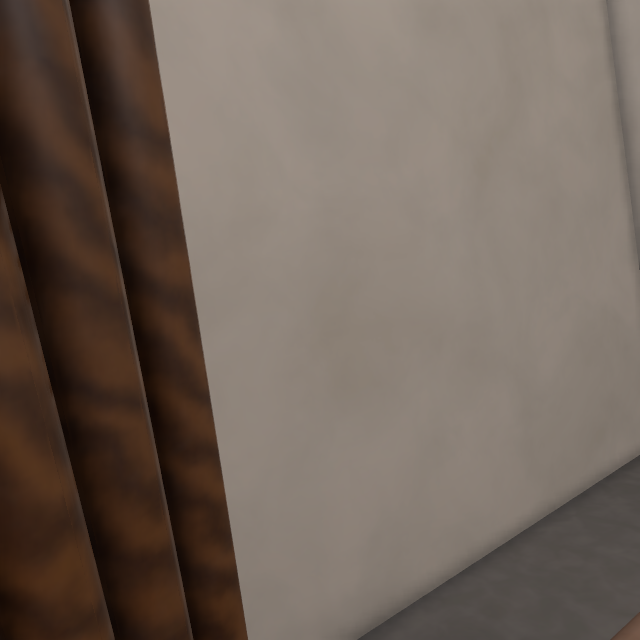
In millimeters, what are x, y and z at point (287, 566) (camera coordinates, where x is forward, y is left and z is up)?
(814, 48, -363)

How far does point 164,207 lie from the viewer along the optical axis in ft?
1.025

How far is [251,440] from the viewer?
78.5 cm

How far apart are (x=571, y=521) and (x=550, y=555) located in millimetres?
133

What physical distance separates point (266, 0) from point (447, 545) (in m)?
0.941

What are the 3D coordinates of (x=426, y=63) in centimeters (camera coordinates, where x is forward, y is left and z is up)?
(97.9, -18.8, 45.4)

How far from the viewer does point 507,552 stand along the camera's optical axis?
3.418ft

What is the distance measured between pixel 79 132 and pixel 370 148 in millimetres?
708

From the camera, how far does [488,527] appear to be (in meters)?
1.050

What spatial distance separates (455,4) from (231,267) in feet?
2.226

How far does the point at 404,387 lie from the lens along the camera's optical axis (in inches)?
37.06

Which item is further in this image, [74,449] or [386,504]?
[386,504]

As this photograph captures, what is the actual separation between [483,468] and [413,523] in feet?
0.623

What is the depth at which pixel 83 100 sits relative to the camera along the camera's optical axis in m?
0.261

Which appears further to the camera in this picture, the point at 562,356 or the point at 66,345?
the point at 562,356

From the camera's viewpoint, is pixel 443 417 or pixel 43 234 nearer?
pixel 43 234

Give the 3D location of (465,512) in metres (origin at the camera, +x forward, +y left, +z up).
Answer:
(1.017, -0.267, -0.354)

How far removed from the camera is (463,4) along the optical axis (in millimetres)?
1033

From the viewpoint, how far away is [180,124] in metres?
0.735

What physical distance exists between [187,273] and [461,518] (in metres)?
0.853

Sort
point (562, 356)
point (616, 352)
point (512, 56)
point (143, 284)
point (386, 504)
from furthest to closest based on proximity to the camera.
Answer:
point (616, 352) → point (562, 356) → point (512, 56) → point (386, 504) → point (143, 284)

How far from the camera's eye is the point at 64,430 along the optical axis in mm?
286

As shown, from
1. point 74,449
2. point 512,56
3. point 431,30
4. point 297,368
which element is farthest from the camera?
point 512,56
